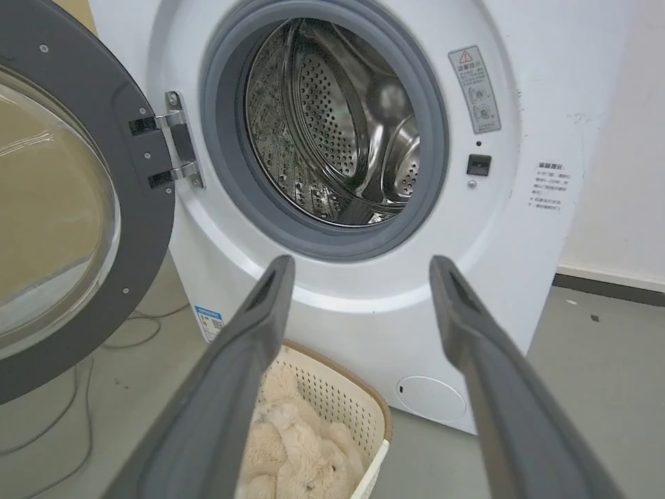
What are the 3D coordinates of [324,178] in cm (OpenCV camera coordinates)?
(-1.9, -17.5, 83.9)

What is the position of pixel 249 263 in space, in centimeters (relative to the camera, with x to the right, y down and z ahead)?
(-14.0, 2.4, 58.6)

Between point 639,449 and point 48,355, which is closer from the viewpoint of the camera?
point 48,355

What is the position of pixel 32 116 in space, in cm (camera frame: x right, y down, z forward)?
(-31.1, -13.8, 35.8)

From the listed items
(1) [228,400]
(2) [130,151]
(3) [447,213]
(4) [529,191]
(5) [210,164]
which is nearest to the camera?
(1) [228,400]

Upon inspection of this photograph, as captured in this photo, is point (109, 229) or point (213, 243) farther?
point (213, 243)

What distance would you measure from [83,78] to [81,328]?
306 mm

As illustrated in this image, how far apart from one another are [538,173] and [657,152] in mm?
590

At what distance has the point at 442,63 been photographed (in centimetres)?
31.7

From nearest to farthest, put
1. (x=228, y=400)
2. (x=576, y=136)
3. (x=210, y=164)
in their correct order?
1. (x=228, y=400)
2. (x=576, y=136)
3. (x=210, y=164)

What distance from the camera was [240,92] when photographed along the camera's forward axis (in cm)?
48.4

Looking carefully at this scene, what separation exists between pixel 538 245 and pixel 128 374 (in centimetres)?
83.4

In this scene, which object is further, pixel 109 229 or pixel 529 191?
pixel 109 229

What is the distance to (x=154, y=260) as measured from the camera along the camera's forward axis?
51.9 cm

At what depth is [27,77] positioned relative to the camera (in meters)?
0.345

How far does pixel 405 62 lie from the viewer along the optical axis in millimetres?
327

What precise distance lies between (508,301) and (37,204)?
0.553 meters

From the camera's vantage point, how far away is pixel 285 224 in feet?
1.758

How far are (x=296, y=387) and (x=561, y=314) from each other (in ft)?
2.210

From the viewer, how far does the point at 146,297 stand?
1.000 meters

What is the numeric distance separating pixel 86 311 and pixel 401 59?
0.490 meters

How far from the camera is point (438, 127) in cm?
34.7

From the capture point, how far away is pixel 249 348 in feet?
0.256
